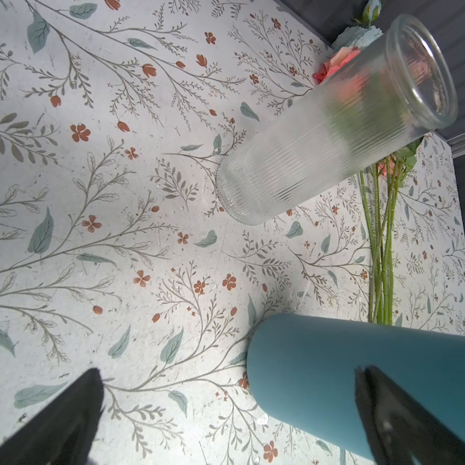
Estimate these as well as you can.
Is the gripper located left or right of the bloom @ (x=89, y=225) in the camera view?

right

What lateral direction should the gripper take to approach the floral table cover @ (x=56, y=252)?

left

